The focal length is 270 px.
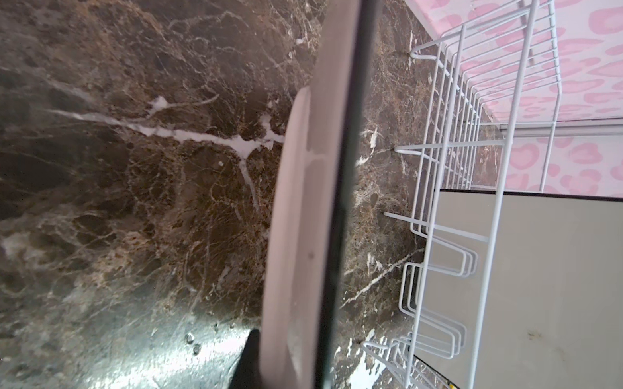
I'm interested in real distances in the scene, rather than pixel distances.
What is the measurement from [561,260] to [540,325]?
0.200 feet

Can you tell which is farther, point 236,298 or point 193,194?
point 236,298

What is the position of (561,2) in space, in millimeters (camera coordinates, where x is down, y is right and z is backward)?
(-223, 306, -373)

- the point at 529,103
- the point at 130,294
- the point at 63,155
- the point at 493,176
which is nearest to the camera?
the point at 63,155

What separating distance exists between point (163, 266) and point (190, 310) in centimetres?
3.5

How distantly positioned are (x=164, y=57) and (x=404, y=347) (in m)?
0.47

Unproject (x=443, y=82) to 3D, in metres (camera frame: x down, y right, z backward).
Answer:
(-0.154, 0.190, -0.419)

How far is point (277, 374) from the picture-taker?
61 millimetres

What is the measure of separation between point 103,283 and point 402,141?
339 mm

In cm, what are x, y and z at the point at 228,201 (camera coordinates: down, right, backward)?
(0.4, -5.7, -17.6)

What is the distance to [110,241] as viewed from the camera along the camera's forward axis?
0.13 metres

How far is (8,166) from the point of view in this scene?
95 millimetres

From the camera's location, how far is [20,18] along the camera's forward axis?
0.307 feet

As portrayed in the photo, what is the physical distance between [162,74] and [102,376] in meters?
0.15

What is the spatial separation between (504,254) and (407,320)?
0.624 feet

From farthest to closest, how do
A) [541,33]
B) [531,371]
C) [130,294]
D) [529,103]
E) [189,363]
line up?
[529,103] > [541,33] > [531,371] > [189,363] > [130,294]

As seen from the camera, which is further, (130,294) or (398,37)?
(398,37)

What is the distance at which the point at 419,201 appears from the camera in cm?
42.2

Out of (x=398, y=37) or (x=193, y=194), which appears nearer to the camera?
(x=193, y=194)

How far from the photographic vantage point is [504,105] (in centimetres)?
70.5

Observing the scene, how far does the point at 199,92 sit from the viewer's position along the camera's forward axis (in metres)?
0.15

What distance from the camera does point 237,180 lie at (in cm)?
18.0

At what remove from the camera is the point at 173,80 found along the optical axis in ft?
0.46
